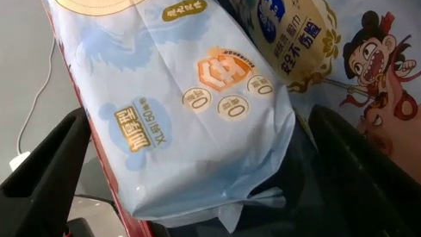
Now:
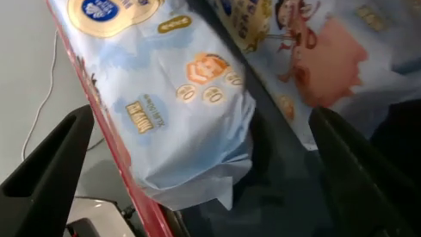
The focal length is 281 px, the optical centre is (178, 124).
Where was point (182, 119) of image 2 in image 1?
moved
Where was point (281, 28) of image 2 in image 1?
[351, 76]
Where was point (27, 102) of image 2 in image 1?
[23, 89]
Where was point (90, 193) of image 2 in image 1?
[88, 191]
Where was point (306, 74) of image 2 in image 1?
[387, 147]
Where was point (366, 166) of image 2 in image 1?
on the gripper
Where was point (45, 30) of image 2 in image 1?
[44, 13]
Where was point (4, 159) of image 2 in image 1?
out of view
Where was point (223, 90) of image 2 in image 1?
moved
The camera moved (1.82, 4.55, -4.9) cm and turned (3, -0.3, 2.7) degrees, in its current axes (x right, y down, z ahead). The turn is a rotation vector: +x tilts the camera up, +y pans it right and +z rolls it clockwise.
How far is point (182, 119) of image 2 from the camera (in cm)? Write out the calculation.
Match in image 1: it moved, so can't triangulate
Depth by eye ≈ 13.0 cm
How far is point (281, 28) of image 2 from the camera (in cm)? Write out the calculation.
Match in image 1: (351, 76)
Lens distortion: small
Corrected for the turn = (351, 76) rotated by (-3, 0.3, -2.7) degrees = (349, 83)
Parallax in x = 349 - 281 = 68 px
Pixels from centre = 349 - 178 = 171 px
Depth = (focal length * move right - pixels from centre * move ahead) / parallax = (281 * 1.82 - 171 * (-4.9)) / 68 = (511.42 - (-837.9)) / 68 = 1349.32 / 68 = 19.8 cm
